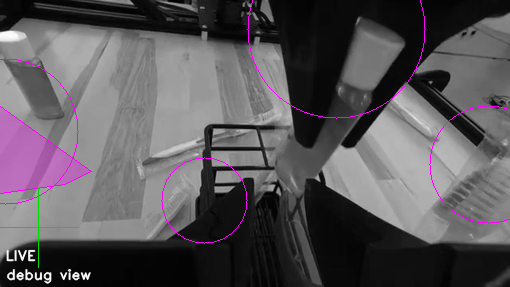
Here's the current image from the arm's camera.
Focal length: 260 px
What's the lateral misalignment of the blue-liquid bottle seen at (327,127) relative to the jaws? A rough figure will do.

2 cm to the right

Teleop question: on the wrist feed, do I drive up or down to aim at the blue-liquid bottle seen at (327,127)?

up

